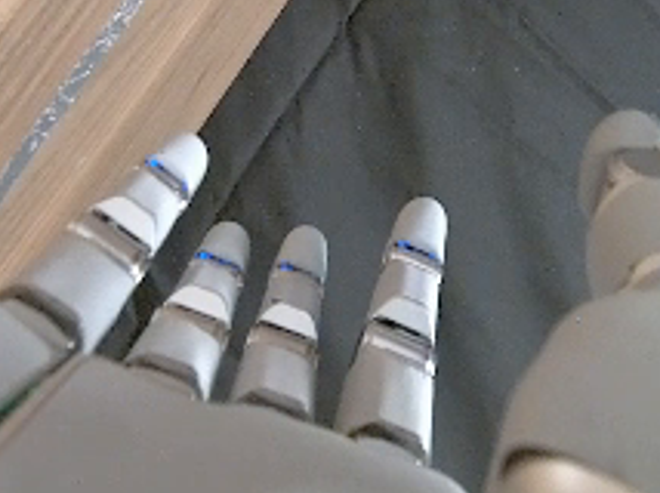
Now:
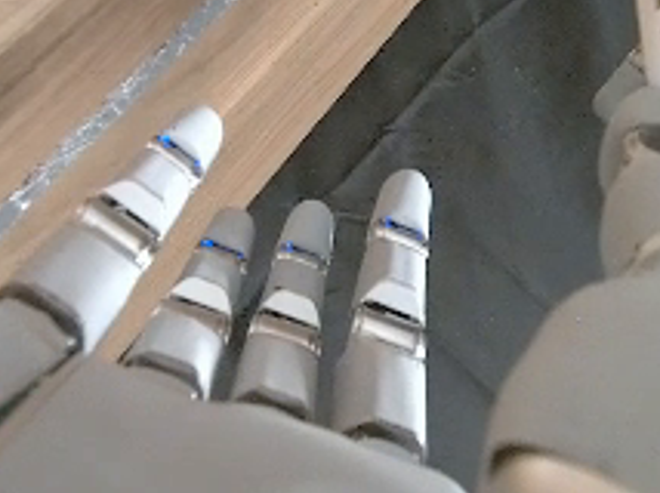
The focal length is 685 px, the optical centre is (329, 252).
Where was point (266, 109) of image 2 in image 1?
out of view
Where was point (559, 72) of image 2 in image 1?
out of view
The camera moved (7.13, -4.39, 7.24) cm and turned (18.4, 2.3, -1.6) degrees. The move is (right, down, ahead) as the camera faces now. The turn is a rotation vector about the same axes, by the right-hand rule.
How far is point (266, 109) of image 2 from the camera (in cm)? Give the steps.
Match in image 1: out of view, so can't triangulate
Depth by eye ≈ 48.3 cm
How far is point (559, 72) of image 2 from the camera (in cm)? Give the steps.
Match in image 1: out of view, so can't triangulate
Depth by eye ≈ 74.4 cm
